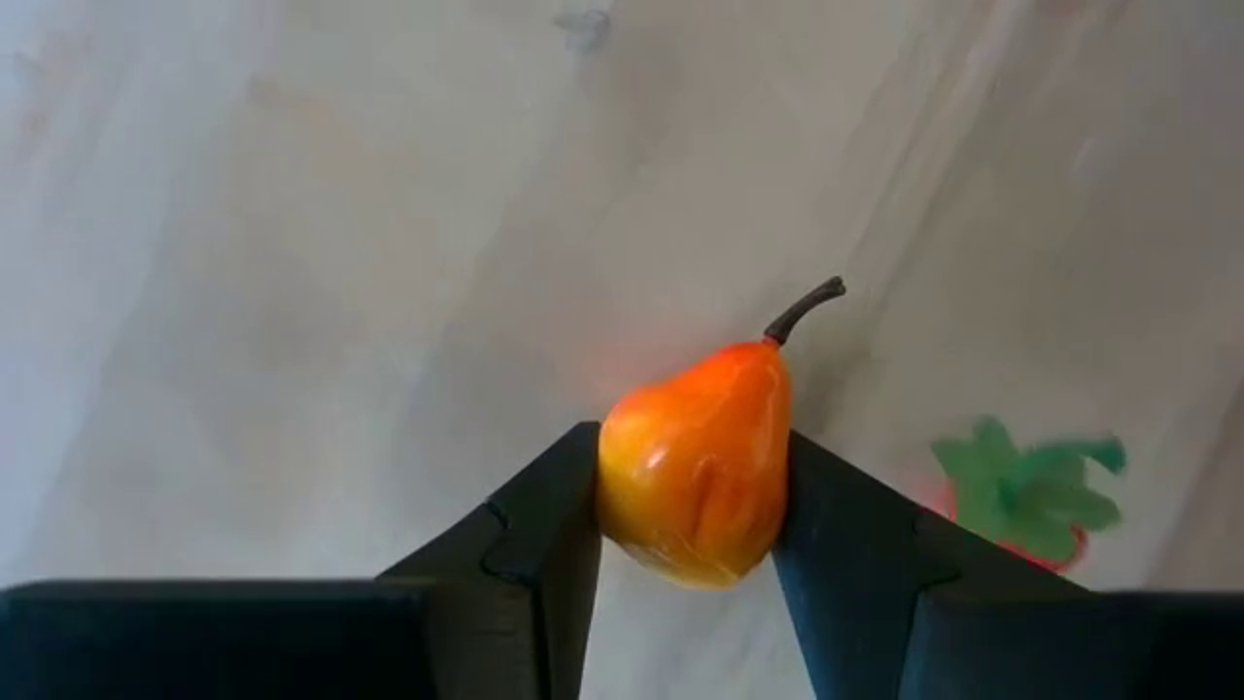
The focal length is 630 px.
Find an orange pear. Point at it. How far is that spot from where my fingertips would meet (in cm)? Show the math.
Where the fingertips would meet: at (684, 465), depth ≈ 11.0 cm
Orange pear: at (694, 463), depth ≈ 8.4 cm
Forward = object depth − fingertip depth = 8.4 − 11.0 = -2.6 cm
Right of the fingertips ≈ -0.1 cm
Down from the fingertips ≈ -0.5 cm
Straight-line distance = √(forward² + right² + down²) = √((-2.6)² + (-0.1)² + (-0.5)²) = 2.6 cm
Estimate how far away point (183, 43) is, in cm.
9.5
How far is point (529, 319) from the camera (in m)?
0.107
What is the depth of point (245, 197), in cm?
9.9
